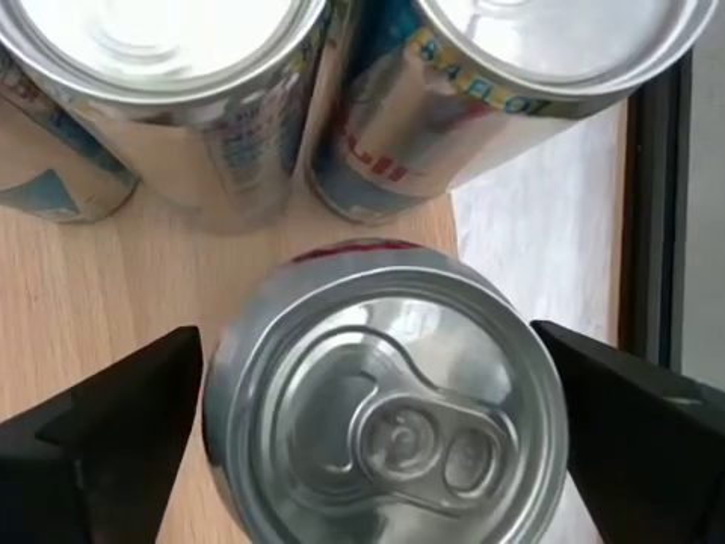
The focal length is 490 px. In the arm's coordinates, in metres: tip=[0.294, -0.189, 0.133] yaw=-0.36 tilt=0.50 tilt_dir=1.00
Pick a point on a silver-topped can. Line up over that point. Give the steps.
Silver-topped can: at (388, 401)
Spot straight below the gripper: (355, 355)
Error right in the image ≈ -0.002 m
Error up in the image ≈ -0.006 m
Image right, in the arm's axes = (cos(yaw), sin(yaw)) = (cos(-0.36), sin(-0.36)) = (0.936, -0.352)
Image up, in the arm's axes = (-sin(yaw), cos(yaw)) = (0.352, 0.936)
Move = error right × image right + error up × image up = -0.002 × (0.936, -0.352) + (-0.006) × (0.352, 0.936) = (-0.004, -0.005) m
New position = tip + move = (0.294, -0.189) + (-0.004, -0.005) = (0.290, -0.194) m
Length of the move = √((-0.004)² + (-0.005)²) = 0.006 m
Lined up to begin with (within 0.02 m)? 0.006 < 0.02, so yes
